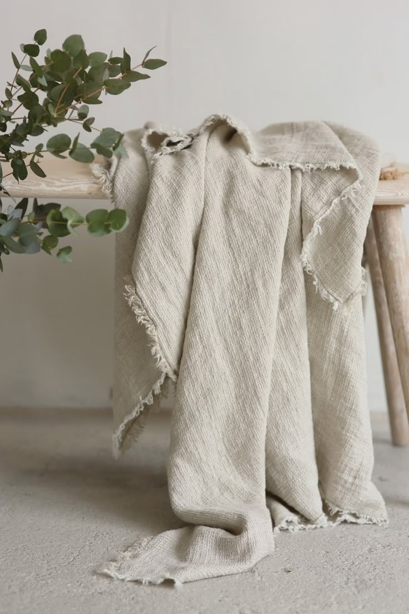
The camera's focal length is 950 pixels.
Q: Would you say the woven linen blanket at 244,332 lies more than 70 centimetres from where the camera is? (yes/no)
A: Yes.
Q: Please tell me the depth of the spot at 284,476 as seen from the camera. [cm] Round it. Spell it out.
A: One hundred twenty-three centimetres.
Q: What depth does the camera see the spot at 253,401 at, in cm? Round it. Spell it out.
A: One hundred nineteen centimetres.
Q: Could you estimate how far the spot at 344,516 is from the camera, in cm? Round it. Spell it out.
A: One hundred twenty-three centimetres.
